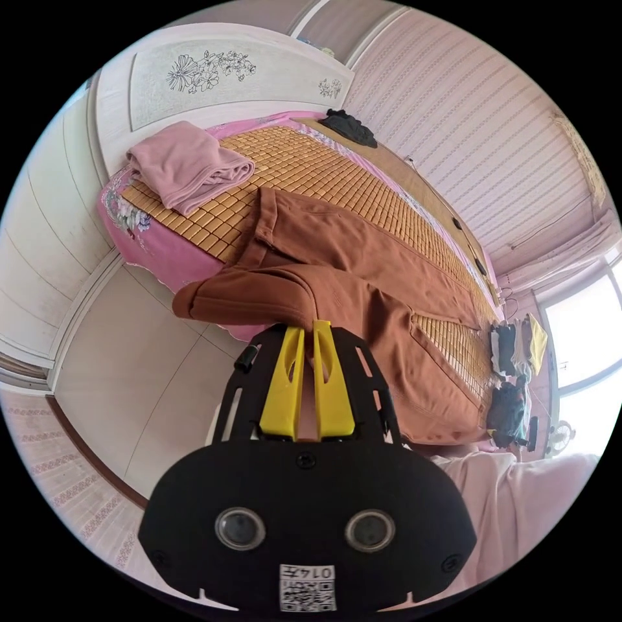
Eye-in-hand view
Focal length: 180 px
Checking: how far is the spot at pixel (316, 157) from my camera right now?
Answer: 594 millimeters
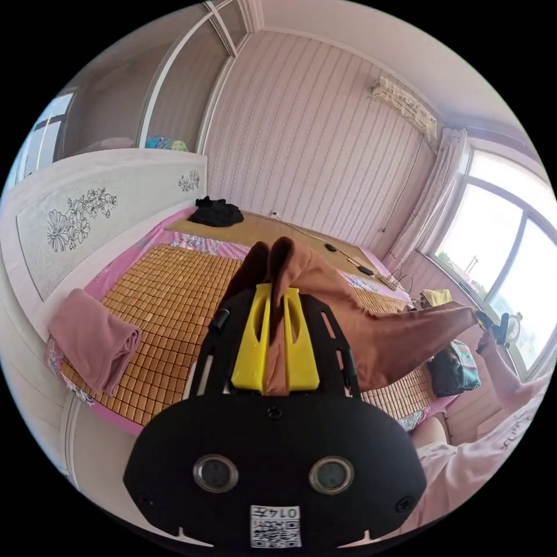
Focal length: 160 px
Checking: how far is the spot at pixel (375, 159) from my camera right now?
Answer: 1444 millimeters
